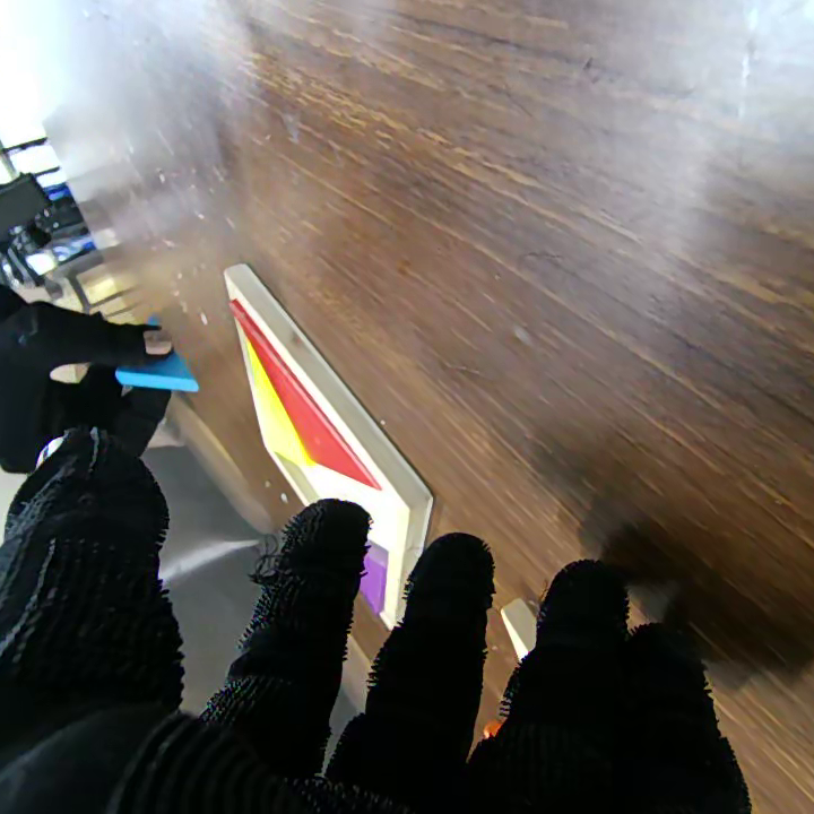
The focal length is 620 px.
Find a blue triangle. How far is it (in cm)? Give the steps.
Location: (156, 374)
Edge pixels: (121, 367), (190, 373)
Size in pixels = √((190 − 121)² + (373 − 367)²) = 69 px
Actual size ≈ 3.5 cm
Depth = focal length × actual size / size in pixels = 620 × 3.5 / 69 = 31.4 cm
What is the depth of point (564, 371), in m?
0.146
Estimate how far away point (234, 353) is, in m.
0.443
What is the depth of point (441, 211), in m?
0.160
